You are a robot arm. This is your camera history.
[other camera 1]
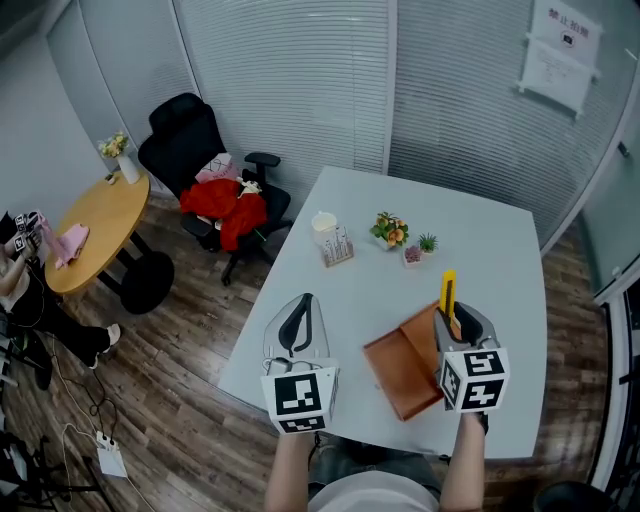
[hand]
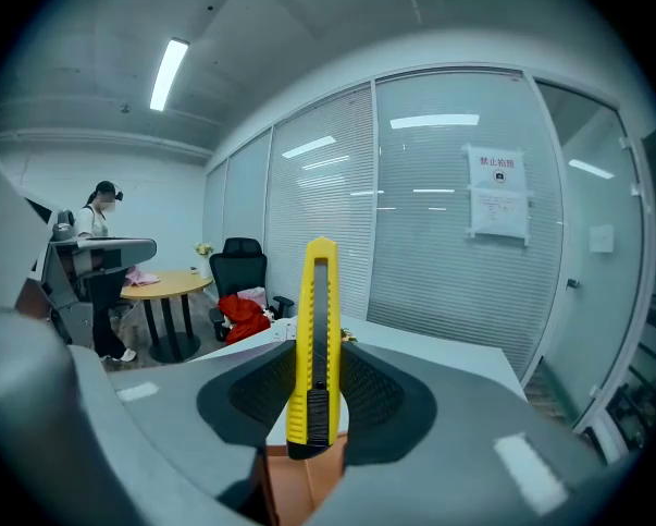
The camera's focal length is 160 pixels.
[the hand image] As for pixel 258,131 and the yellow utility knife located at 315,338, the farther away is pixel 258,131.
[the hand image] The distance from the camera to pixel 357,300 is 1038 mm.
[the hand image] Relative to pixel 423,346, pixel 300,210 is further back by 672 mm.
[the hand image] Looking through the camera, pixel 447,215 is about 726 mm away.
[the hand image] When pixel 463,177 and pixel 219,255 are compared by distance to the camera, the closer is pixel 463,177.
